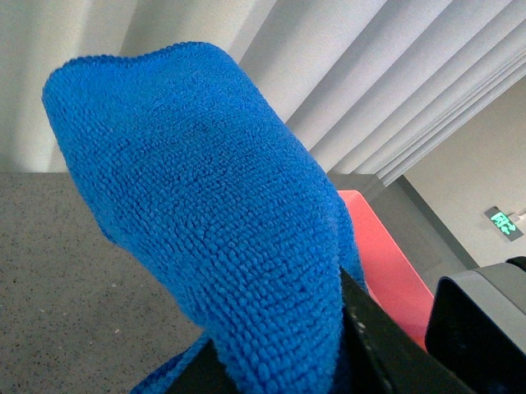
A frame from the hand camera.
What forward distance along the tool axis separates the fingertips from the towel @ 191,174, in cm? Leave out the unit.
0.7
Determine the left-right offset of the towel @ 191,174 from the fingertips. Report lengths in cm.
left 2.9
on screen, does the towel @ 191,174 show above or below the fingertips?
above
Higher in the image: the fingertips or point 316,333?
the fingertips
